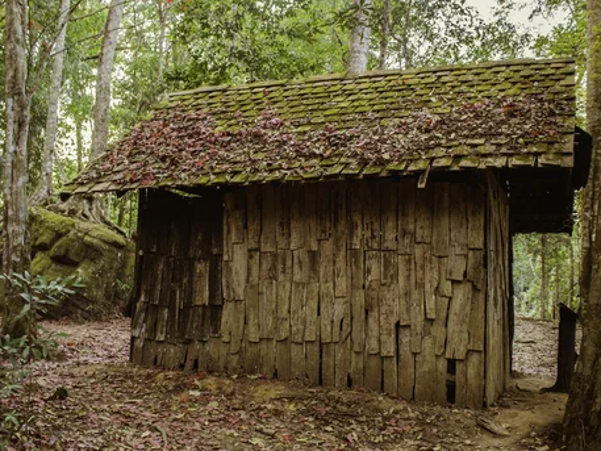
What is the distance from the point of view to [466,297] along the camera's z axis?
6.80 m

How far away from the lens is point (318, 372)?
7438 millimetres

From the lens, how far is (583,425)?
5.06m

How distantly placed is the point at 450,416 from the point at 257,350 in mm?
2743

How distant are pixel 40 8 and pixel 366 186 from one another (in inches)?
480

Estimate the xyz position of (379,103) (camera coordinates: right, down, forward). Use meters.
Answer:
(1.20, -1.86, 8.40)

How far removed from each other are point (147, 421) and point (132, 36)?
69.8ft

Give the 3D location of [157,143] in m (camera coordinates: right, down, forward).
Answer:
(-2.24, -1.28, 8.68)

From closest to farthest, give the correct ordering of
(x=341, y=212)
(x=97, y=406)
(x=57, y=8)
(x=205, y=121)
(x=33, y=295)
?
(x=33, y=295) < (x=97, y=406) < (x=341, y=212) < (x=205, y=121) < (x=57, y=8)

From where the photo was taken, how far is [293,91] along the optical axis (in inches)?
374

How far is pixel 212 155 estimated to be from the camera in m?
8.06

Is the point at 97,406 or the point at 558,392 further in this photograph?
the point at 558,392

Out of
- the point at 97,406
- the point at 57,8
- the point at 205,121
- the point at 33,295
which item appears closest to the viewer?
the point at 33,295

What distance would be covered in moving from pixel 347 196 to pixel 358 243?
2.17 feet

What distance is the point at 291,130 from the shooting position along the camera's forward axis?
822 cm

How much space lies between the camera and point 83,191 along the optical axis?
26.1 ft

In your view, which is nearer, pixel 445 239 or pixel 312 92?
pixel 445 239

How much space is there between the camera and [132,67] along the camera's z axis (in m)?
21.0

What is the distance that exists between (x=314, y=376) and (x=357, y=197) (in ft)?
8.05

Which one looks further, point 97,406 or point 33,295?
point 97,406

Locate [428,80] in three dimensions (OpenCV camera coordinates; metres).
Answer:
(2.01, -2.28, 8.70)

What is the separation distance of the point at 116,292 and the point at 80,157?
49.3 ft

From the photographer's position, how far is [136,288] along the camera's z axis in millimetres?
8605
